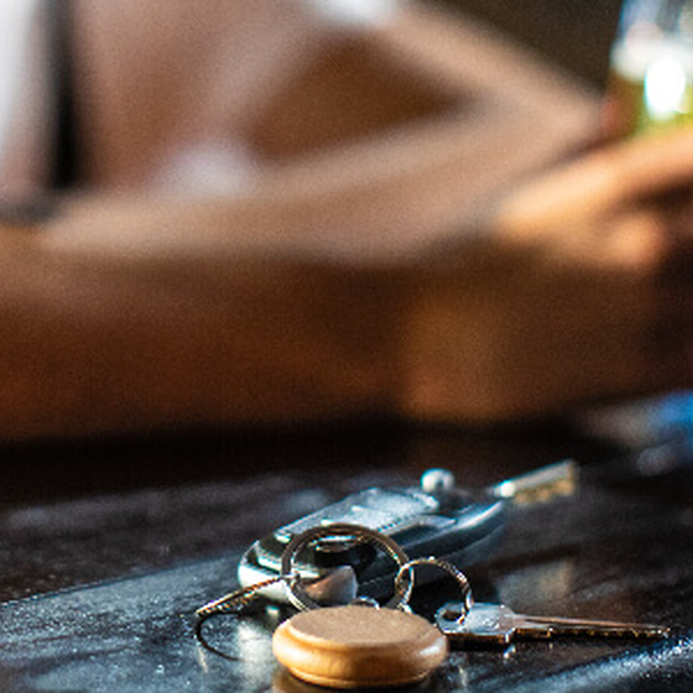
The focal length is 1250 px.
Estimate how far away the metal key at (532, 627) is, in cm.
40.0
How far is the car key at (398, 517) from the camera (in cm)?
44.6
